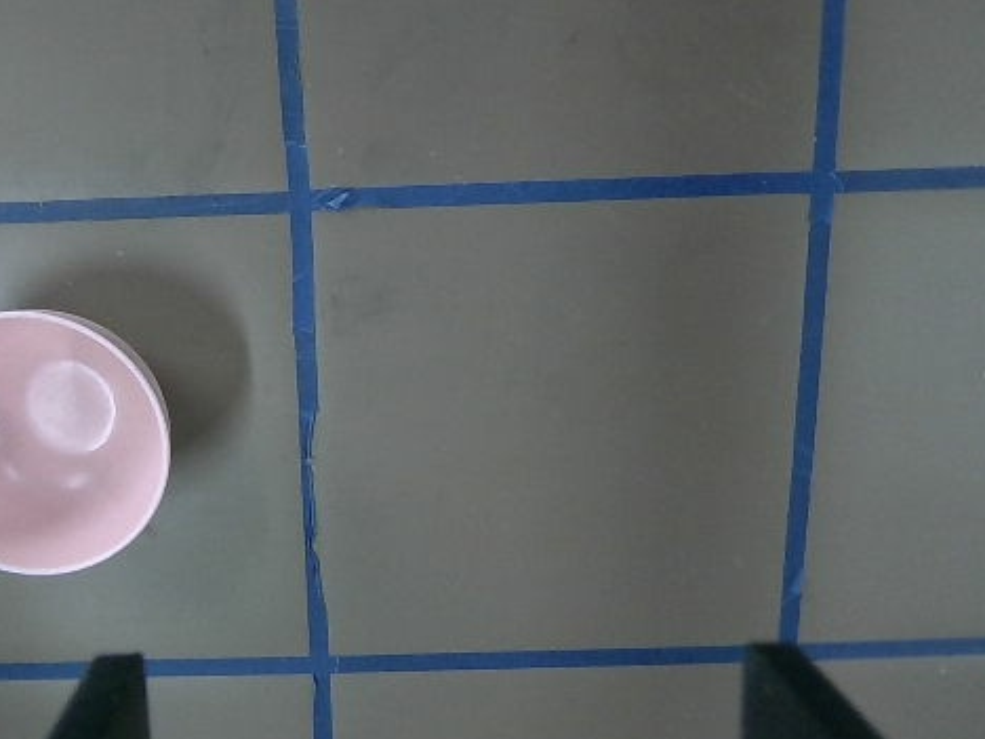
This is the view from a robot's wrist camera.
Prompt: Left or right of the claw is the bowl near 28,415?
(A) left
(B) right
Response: (A) left

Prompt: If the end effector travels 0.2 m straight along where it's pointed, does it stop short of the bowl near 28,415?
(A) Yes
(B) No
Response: (A) Yes

